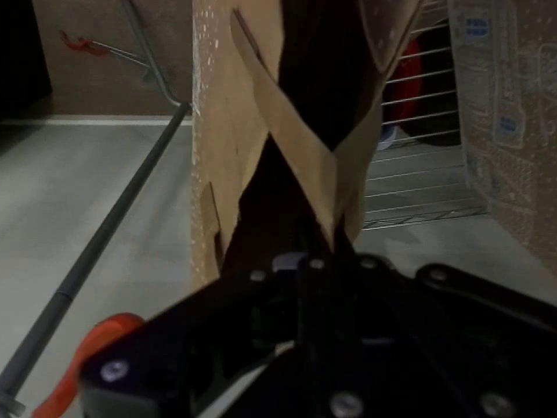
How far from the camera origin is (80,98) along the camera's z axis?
1626 millimetres

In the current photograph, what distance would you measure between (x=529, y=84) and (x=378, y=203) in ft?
1.998

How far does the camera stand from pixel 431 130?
879 mm

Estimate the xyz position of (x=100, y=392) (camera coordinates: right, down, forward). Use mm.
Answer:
(-33, 34, 77)

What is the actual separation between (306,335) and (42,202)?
46.51 inches

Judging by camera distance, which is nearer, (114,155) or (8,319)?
(8,319)

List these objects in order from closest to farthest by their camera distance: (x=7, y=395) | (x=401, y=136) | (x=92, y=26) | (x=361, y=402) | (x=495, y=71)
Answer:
(x=361, y=402)
(x=7, y=395)
(x=495, y=71)
(x=401, y=136)
(x=92, y=26)

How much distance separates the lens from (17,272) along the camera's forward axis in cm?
85.2

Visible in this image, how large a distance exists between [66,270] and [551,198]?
2.752 ft

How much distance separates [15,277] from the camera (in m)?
0.838

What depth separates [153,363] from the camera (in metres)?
0.086

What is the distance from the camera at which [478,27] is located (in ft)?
1.663

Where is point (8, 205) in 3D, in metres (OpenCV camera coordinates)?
(-0.713, -0.010, 1.075)

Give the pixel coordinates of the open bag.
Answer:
(224, 115)

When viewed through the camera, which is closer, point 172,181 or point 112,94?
point 172,181

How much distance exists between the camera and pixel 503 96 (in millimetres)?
504

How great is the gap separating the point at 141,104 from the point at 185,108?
0.424 m

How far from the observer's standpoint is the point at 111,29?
4.973 feet
